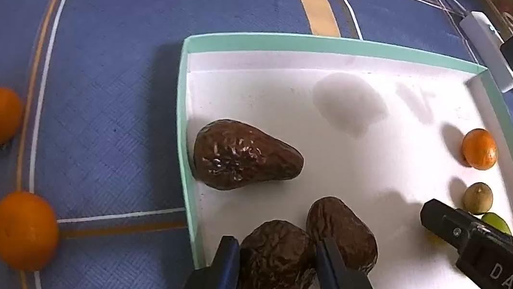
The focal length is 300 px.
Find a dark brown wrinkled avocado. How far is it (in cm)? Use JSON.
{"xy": [236, 154], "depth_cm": 13.5}
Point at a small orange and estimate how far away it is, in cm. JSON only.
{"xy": [24, 226], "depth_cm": 9.6}
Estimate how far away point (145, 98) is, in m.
0.162
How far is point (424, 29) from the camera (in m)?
0.274
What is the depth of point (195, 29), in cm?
18.6
